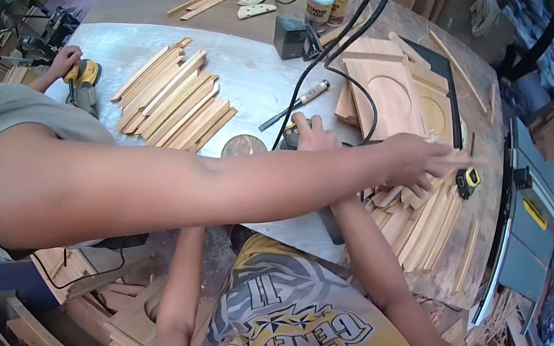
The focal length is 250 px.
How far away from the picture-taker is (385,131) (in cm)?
45.9

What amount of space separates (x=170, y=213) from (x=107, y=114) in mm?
578

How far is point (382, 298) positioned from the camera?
0.346 m

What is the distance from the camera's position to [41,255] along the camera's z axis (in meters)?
0.700

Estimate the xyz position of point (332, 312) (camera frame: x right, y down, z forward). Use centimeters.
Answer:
(9.1, 20.4, 31.9)

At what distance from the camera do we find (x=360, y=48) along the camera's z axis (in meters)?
0.484

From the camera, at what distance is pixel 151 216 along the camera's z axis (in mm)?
212

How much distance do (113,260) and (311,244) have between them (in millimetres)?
987

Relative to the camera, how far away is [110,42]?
0.617m

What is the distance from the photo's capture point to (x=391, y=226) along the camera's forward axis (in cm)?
53.1

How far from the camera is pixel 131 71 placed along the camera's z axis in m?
0.600

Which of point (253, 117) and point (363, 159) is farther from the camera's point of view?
point (253, 117)

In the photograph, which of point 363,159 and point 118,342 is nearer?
point 363,159

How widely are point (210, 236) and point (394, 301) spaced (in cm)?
118.0

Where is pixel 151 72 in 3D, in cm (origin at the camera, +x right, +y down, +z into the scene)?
(-33.2, -28.5, 57.1)

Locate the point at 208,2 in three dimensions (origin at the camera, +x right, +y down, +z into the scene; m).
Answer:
(-0.199, -0.576, 0.652)

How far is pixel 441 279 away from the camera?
1.764ft

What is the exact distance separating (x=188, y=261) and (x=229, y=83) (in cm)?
44.7

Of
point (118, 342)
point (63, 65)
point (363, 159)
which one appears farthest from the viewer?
point (118, 342)

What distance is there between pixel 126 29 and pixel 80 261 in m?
0.962

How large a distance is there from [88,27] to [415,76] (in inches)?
45.99

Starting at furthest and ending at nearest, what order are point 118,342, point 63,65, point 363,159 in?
point 118,342, point 63,65, point 363,159
